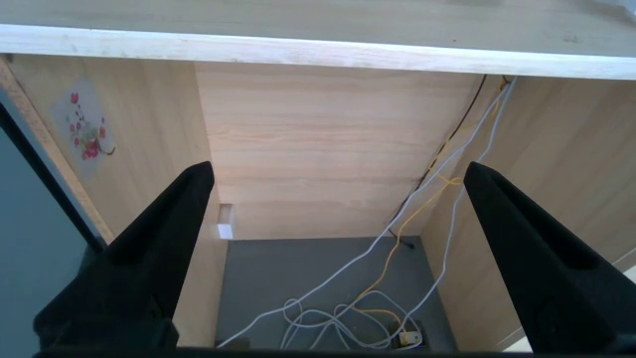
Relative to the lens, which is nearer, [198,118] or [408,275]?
[198,118]

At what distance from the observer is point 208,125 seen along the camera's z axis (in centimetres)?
78.5

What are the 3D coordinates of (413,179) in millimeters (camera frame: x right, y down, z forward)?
(301, -30, 1013)

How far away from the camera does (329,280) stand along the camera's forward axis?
3.473ft

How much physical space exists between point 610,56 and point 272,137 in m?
0.673

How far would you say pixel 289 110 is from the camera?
0.785 m

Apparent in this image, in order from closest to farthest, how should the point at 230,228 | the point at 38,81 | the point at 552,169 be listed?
1. the point at 38,81
2. the point at 552,169
3. the point at 230,228

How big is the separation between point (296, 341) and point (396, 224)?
0.505 metres

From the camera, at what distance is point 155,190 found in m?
0.480

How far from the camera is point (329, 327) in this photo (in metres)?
0.994

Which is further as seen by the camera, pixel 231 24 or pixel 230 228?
pixel 230 228

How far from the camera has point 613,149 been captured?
54.9 cm

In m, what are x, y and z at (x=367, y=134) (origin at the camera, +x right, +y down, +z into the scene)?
(0.134, -0.144, 0.867)

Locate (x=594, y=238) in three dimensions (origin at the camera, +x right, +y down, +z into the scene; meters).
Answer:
(0.499, 0.086, 0.586)

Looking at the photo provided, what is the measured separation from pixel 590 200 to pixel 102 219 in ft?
2.490

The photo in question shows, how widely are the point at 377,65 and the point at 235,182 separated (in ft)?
2.475

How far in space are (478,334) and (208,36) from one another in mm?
1006

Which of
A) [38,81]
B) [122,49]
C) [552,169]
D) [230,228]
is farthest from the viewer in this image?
[230,228]

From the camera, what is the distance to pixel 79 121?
0.988ft

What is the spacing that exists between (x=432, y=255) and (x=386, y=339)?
1.054 ft

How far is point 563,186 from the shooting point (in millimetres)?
638

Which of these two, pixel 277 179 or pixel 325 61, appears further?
pixel 277 179

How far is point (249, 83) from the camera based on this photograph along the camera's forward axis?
720mm
